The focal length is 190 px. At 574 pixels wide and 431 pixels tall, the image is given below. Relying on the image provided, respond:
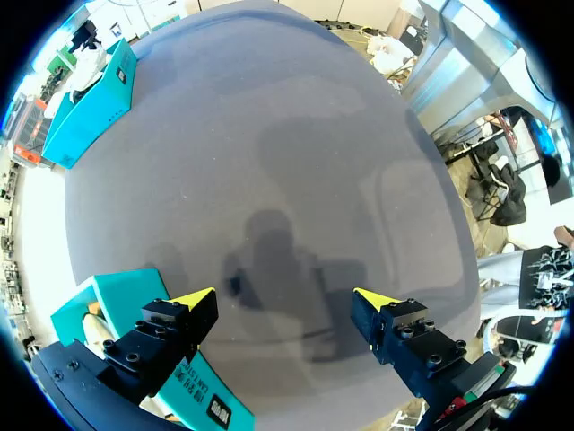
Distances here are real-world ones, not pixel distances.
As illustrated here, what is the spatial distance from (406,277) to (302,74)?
0.469 meters

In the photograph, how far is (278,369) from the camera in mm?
248

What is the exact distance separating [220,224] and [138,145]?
0.268 metres

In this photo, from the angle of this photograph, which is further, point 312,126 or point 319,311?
point 312,126

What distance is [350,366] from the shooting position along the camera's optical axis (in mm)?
254

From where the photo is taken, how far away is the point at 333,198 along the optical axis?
11.53 inches

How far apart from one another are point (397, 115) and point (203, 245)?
0.478 meters

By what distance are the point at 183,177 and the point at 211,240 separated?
0.120 metres

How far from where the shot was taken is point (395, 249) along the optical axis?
28.8 cm

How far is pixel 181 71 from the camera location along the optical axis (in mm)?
322

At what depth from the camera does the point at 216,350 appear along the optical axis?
24.7 cm

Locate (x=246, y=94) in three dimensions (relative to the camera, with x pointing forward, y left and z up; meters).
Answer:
(0.315, 0.079, 0.249)

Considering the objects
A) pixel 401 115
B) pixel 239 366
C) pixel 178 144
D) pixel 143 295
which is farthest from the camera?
pixel 401 115

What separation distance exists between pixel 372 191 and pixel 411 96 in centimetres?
62.7

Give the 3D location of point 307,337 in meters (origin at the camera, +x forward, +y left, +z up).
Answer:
(0.260, -0.034, -0.187)

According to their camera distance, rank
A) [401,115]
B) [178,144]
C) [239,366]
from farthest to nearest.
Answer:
1. [401,115]
2. [178,144]
3. [239,366]

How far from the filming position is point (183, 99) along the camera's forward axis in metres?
0.308

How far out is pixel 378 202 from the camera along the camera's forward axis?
29.7 centimetres

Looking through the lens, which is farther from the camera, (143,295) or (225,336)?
(225,336)

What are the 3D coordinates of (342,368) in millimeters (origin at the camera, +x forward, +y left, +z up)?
(253, -102, -269)

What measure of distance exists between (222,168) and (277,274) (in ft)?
0.616

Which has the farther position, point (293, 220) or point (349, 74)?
point (349, 74)

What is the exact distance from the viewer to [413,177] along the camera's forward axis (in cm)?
31.0
